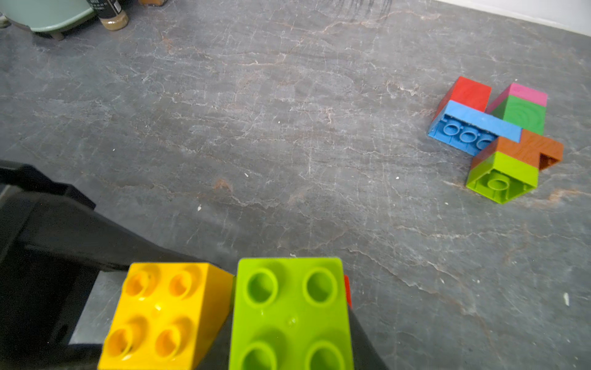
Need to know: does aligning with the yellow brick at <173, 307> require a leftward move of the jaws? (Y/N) Y
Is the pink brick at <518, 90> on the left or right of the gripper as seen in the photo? right
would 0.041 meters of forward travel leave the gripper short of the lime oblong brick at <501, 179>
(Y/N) Y
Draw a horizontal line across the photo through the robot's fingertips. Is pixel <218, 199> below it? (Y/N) N.
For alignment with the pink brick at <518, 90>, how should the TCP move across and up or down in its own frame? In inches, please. It's 9 inches to the right and 3 inches up in the gripper's frame.
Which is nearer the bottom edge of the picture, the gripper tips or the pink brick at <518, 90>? The gripper tips are nearer the bottom of the picture than the pink brick at <518, 90>.
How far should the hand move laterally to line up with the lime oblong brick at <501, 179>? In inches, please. Something like 7 inches to the right.
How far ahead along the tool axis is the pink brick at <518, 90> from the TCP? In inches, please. Around 7 inches forward.
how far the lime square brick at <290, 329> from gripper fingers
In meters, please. The gap is 0.04 meters.
